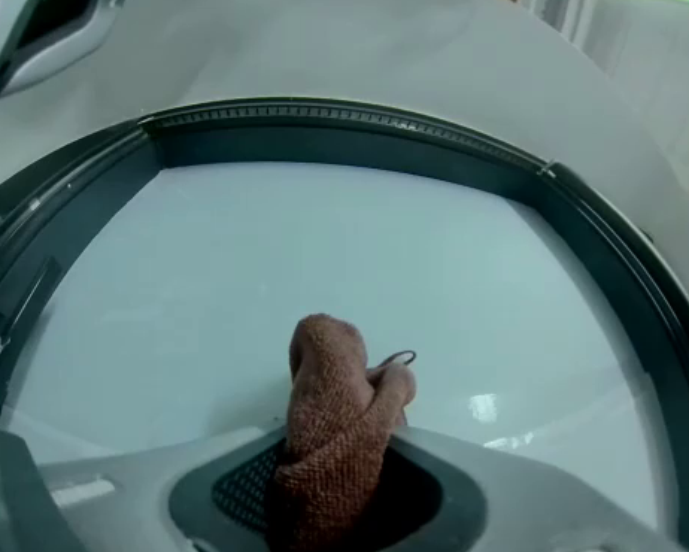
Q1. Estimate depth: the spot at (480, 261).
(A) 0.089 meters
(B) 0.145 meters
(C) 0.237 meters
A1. C

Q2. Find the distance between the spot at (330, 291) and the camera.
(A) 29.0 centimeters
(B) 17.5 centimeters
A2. B

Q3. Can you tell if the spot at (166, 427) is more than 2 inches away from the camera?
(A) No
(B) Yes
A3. B

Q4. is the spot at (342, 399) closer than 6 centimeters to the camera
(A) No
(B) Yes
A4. A

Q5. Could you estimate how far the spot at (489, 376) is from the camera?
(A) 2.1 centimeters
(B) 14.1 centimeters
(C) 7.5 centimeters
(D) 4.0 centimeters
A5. B

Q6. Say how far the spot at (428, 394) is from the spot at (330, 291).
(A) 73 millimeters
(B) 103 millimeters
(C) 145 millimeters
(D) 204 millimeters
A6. B

